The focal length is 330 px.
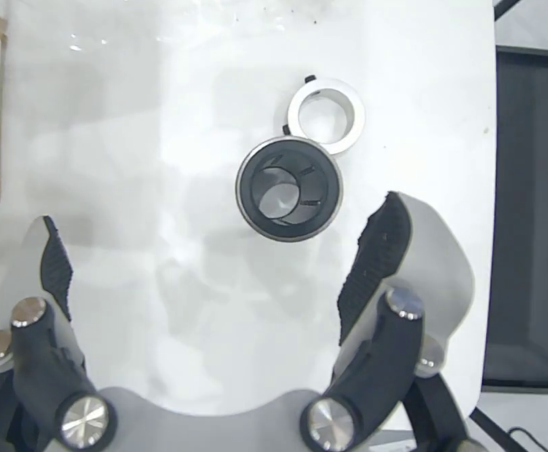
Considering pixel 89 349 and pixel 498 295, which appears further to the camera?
pixel 498 295

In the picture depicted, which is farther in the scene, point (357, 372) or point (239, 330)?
point (239, 330)

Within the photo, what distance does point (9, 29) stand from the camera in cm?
19.8

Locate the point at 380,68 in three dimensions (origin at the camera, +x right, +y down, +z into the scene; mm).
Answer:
(73, -109, 227)

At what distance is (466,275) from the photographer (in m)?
0.090

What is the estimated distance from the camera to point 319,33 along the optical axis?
221 mm

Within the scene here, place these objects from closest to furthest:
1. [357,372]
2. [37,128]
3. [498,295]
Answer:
[357,372], [37,128], [498,295]

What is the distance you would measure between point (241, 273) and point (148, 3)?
0.206 m

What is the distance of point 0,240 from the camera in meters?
0.209

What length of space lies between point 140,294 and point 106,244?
44mm

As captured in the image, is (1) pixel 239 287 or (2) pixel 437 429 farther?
(1) pixel 239 287

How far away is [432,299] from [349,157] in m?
0.156

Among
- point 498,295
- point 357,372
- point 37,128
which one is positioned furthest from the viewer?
point 498,295

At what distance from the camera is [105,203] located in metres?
0.215

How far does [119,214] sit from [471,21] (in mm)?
285

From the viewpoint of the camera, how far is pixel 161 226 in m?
0.221

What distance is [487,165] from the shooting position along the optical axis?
23.8cm

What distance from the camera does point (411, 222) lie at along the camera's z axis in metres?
0.095

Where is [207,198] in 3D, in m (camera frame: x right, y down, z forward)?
(-0.048, -0.019, 0.223)

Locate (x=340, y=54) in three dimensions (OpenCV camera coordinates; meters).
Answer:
(0.045, -0.119, 0.224)

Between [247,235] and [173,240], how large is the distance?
0.173 feet

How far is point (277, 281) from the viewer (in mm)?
231
